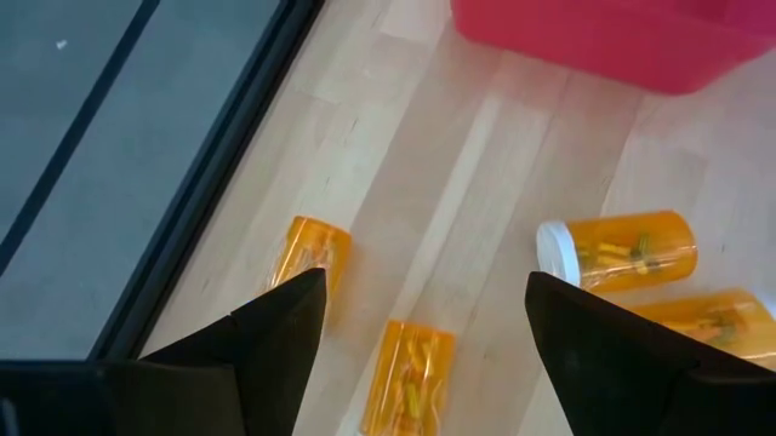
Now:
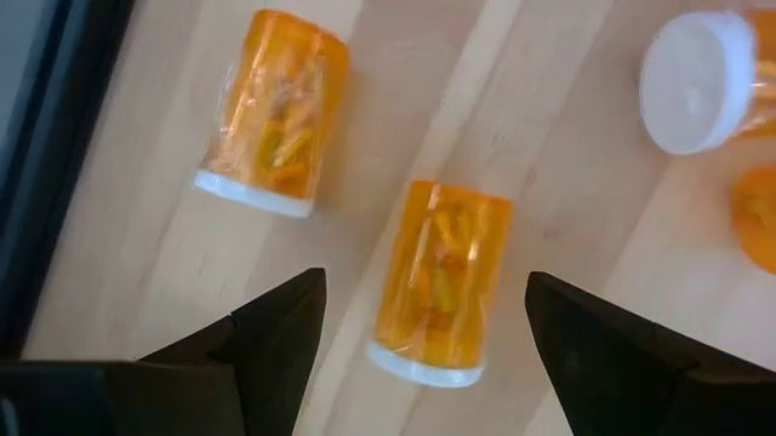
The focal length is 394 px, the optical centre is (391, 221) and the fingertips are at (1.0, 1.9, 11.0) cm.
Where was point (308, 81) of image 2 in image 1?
[325, 256]
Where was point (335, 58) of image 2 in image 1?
[341, 243]
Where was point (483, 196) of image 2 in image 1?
[436, 332]
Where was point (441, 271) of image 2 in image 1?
[407, 385]
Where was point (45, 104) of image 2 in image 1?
[155, 268]
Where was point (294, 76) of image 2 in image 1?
[316, 254]
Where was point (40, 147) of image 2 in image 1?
[145, 293]
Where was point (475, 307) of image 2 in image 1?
[430, 412]
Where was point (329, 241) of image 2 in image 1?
[333, 361]
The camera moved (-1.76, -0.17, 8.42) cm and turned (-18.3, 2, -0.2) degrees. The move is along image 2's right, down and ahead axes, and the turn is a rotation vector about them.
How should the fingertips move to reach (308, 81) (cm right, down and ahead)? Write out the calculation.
Same point in image 1: (325, 256)
Lens distortion: small
Without the rotation = (325, 256) rotated by (18.3, -2, 0.2) degrees = (309, 128)
Parallax in y = 128 - 81 = 47 px
Pixels from centre = 128 - 221 = -93 px
Depth = (focal length * move down - pixels from centre * move ahead) / parallax = (394 * (-0.17) - (-93) * 8.42) / 47 = (-66.98 - (-783.06)) / 47 = 716.08 / 47 = 15.2 cm
Right of the camera = (x - centre x) * depth / focal length = (308 - 391) * 15.2 / 394 = -3.2 cm
Down from the camera = (y - centre y) * depth / focal length = (81 - 221) * 15.2 / 394 = -5.4 cm
From the fingertips = (right, down, depth) - fingertips = (-3.2, -5.4, 15.2) - (1.0, 1.9, 11.0) = (-4.2, -7.3, 4.2) cm
Between the fingers? no
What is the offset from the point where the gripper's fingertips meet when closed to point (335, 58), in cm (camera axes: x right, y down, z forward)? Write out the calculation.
Same point in image 1: (341, 243)
Lens distortion: small
Without the rotation = (341, 243) rotated by (18.3, -2, 0.2) degrees = (325, 114)
Parallax in y = 114 - 58 = 56 px
Pixels from centre = 114 - 221 = -107 px
Depth = (focal length * move down - pixels from centre * move ahead) / parallax = (394 * (-0.17) - (-107) * 8.42) / 56 = (-66.98 - (-900.94)) / 56 = 833.96 / 56 = 14.9 cm
Right of the camera = (x - centre x) * depth / focal length = (335 - 391) * 14.9 / 394 = -2.1 cm
Down from the camera = (y - centre y) * depth / focal length = (58 - 221) * 14.9 / 394 = -6.2 cm
From the fingertips = (right, down, depth) - fingertips = (-2.1, -6.2, 14.9) - (1.0, 1.9, 11.0) = (-3.1, -8.1, 3.9) cm
Between the fingers? no
